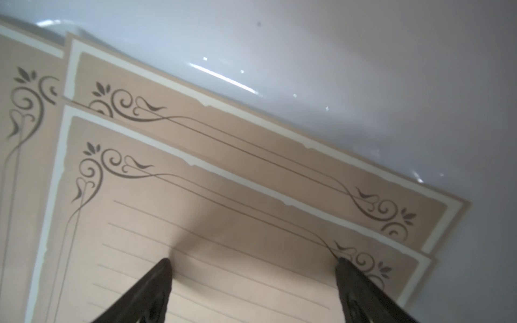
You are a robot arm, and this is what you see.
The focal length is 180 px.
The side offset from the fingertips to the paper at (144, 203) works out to 5 centimeters to the left.
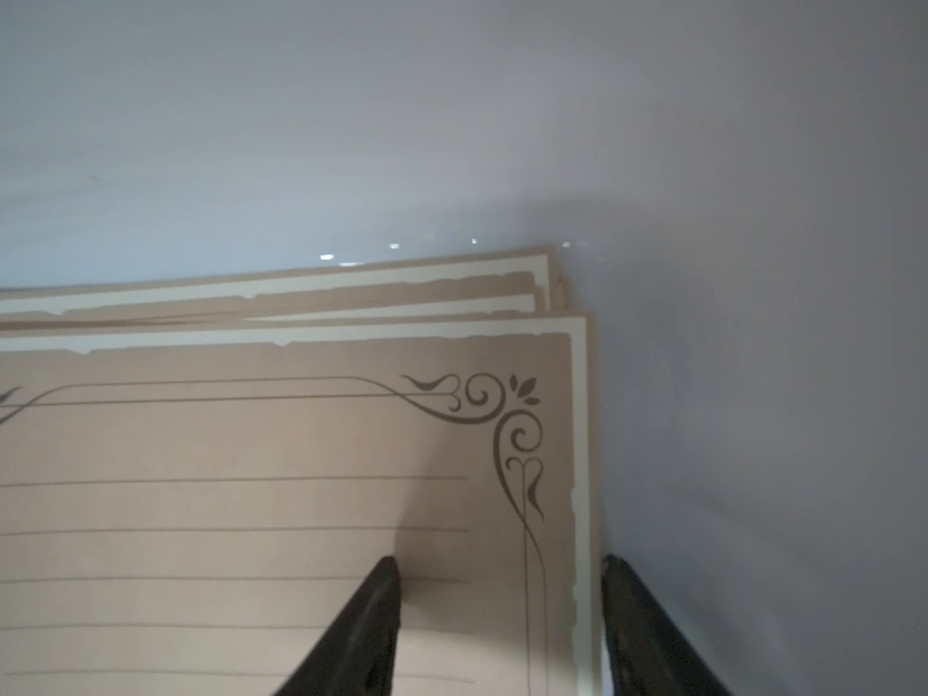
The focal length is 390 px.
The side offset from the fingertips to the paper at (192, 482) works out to 8 centimeters to the left.
